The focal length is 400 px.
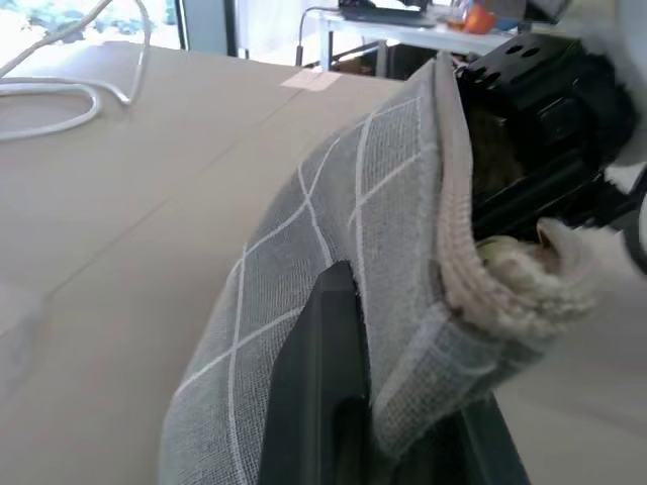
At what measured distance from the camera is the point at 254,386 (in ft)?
0.304

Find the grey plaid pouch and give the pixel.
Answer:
[344,231]

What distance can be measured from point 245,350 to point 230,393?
1.3cm

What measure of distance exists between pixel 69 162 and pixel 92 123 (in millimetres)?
82

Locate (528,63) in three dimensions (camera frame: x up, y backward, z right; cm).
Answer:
(5.6, -12.0, 6.2)

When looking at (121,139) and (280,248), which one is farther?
(121,139)

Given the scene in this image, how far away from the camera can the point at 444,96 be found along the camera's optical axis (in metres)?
0.082

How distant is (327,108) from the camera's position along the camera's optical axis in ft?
1.431

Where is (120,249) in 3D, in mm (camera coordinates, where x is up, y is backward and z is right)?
(-2, -223, -114)

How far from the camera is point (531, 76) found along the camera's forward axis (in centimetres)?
11.7

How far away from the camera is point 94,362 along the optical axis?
6.37 inches

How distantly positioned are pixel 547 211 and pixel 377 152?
62 mm

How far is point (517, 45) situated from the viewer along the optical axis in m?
0.129

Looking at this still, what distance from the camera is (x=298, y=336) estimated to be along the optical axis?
0.070 metres

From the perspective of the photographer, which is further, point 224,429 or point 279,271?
point 279,271

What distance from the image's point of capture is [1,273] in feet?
0.663

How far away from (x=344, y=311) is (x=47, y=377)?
0.483ft

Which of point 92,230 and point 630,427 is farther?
point 92,230
